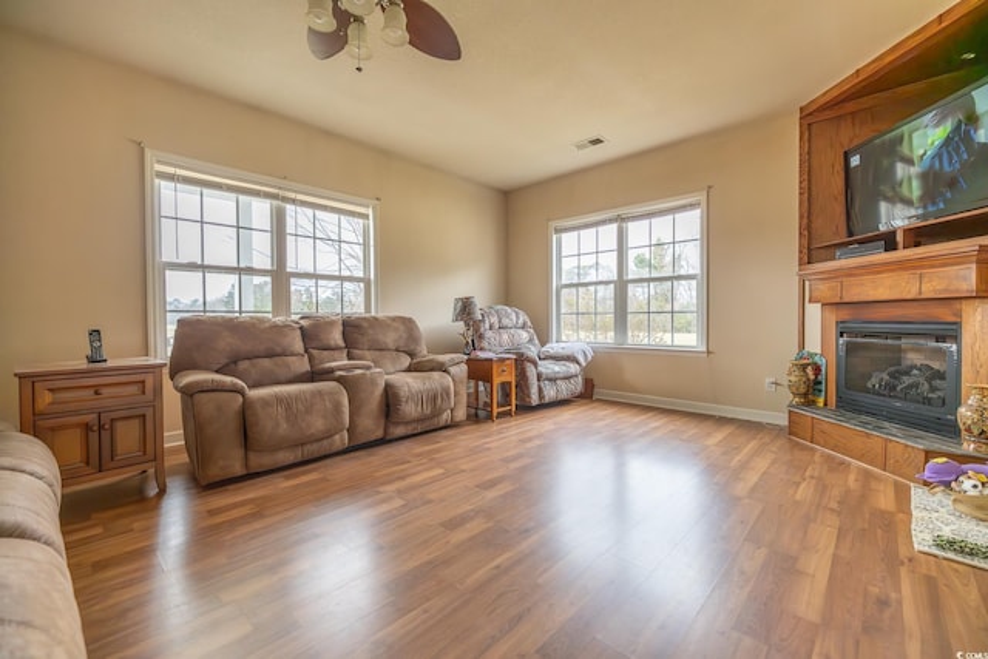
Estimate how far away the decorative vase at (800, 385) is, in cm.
322.9
